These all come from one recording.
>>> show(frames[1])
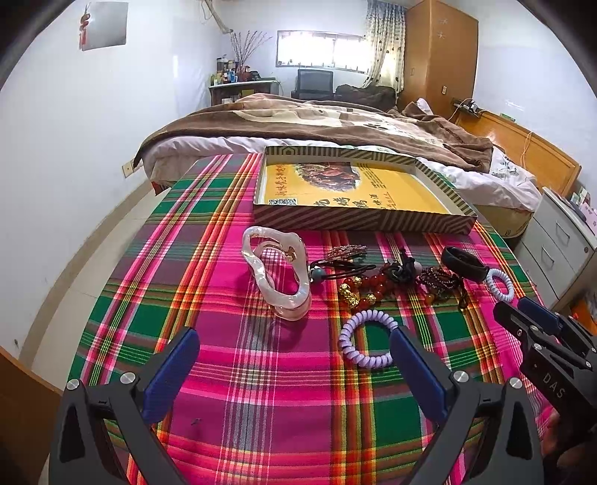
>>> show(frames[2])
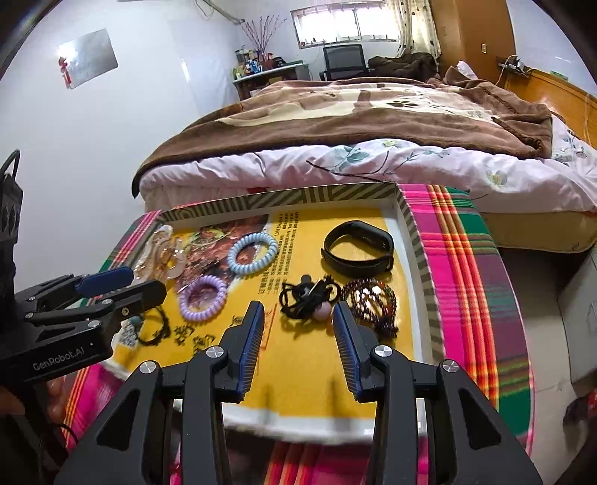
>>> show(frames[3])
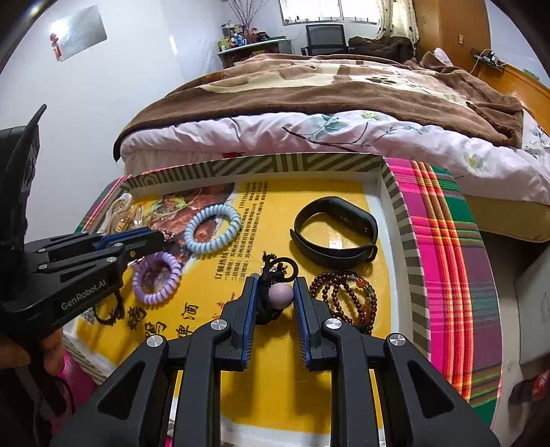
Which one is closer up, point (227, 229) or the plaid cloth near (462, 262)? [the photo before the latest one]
The plaid cloth near (462, 262).
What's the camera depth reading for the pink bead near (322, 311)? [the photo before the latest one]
163 mm.
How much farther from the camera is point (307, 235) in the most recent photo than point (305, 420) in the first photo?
42 mm.
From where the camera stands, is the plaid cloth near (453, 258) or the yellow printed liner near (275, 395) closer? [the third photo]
The yellow printed liner.
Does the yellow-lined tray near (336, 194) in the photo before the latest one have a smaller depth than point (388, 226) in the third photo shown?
No.
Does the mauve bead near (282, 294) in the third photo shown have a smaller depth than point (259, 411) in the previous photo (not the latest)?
Yes.
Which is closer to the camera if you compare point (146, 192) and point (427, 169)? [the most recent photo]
Point (427, 169).
